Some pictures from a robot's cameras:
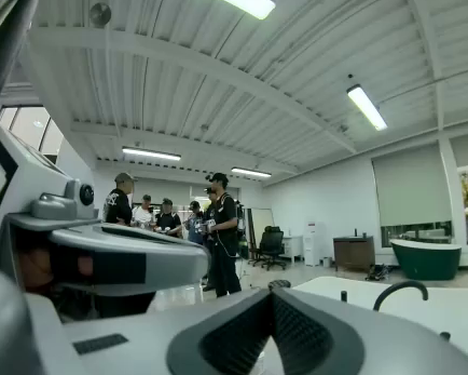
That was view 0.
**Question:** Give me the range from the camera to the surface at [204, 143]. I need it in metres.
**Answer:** 3.52

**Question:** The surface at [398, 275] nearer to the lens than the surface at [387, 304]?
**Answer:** No

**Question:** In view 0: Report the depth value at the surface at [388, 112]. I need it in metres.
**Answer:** 1.88

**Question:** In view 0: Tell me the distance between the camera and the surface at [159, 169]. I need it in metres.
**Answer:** 4.83

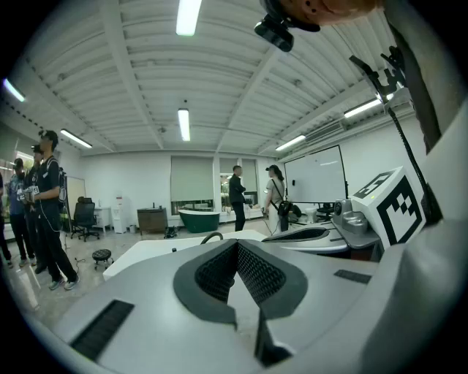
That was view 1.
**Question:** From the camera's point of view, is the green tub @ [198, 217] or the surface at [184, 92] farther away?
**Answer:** green tub @ [198, 217]

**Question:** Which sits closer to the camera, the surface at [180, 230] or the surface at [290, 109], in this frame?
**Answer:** surface at [290, 109]

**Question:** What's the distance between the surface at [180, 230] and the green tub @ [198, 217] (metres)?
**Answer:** 0.84

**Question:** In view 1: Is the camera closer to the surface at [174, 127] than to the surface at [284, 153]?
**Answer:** Yes

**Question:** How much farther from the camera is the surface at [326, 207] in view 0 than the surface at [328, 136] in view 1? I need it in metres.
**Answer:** 1.19

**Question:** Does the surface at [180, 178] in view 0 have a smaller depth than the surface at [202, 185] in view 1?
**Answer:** No

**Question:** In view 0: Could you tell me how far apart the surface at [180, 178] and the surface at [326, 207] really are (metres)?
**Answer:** 4.31

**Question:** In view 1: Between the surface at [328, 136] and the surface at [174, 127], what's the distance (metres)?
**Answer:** 4.42

